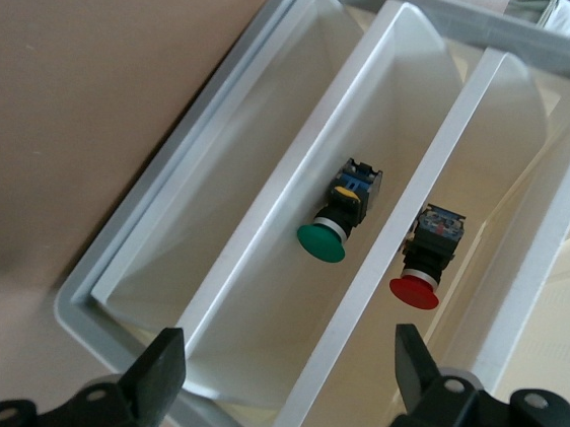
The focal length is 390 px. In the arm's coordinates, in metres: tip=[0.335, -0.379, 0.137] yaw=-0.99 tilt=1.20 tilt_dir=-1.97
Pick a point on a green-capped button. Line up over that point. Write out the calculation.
Green-capped button: pixel (339, 216)
Where the gripper would land: (77, 180)
Error right in the picture ≈ 0.099 m
Error up in the picture ≈ -0.075 m
Picture right, in the arm's axes = (cos(yaw), sin(yaw)) = (cos(-0.99), sin(-0.99)) = (0.549, -0.836)
Picture up, in the arm's axes = (-sin(yaw), cos(yaw)) = (0.836, 0.549)
Move = error right · picture right + error up · picture up = 0.099 · (0.549, -0.836) + (-0.075) · (0.836, 0.549) = (-0.008, -0.124) m
Goal = tip + move = (0.335, -0.379) + (-0.008, -0.124) = (0.327, -0.503) m
Length of the move = √((-0.008)² + (-0.124)²) = 0.124 m
Lined up already (within 0.02 m)? 0.124 ≥ 0.02, so no
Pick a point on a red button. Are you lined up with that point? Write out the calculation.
Red button: pixel (425, 261)
Where the gripper would land: (77, 180)
Error right in the picture ≈ 0.120 m
Error up in the picture ≈ -0.107 m
Picture right, in the arm's axes = (cos(yaw), sin(yaw)) = (cos(-0.99), sin(-0.99)) = (0.549, -0.836)
Picture up, in the arm's axes = (-sin(yaw), cos(yaw)) = (0.836, 0.549)
Move = error right · picture right + error up · picture up = 0.120 · (0.549, -0.836) + (-0.107) · (0.836, 0.549) = (-0.024, -0.159) m
Goal = tip + move = (0.335, -0.379) + (-0.024, -0.159) = (0.311, -0.538) m
Length of the move = √((-0.024)² + (-0.159)²) = 0.161 m
Lined up (within 0.02 m)? 0.161 ≥ 0.02, so no
